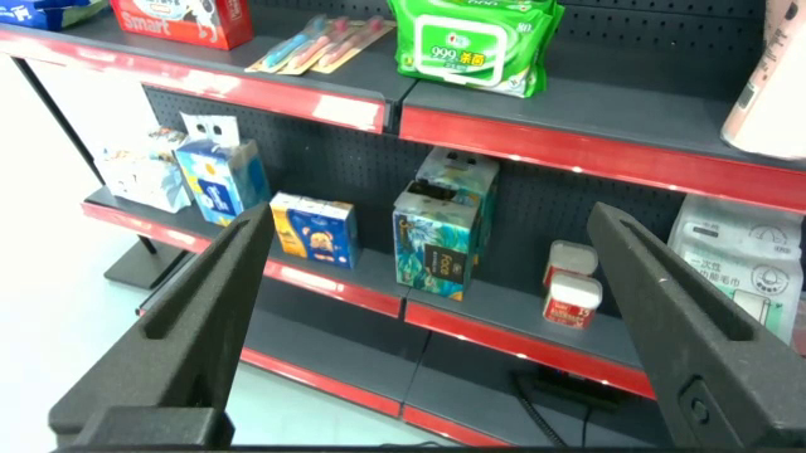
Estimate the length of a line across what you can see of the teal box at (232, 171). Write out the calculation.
True size ≈ 15.8 cm
Edge pixels: (191, 191), (260, 159)
Apparent size = √((260 − 191)² + (191 − 159)²) = 76 px
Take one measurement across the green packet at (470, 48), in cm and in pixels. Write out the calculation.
True size ≈ 18.2 cm
Edge pixels: (398, 48), (545, 48)
Apparent size = 545 − 398 = 147 px
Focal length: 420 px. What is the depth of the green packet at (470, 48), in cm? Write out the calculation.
Distance = focal length × true size / apparent size = 420 × 18.2 / 147 = 52.0 cm
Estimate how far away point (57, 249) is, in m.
1.516
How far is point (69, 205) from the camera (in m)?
1.693
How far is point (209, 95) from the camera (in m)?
0.593
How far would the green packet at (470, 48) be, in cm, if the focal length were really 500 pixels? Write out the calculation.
Distance = focal length × true size / apparent size = 500 × 18.2 / 147 = 61.9 cm
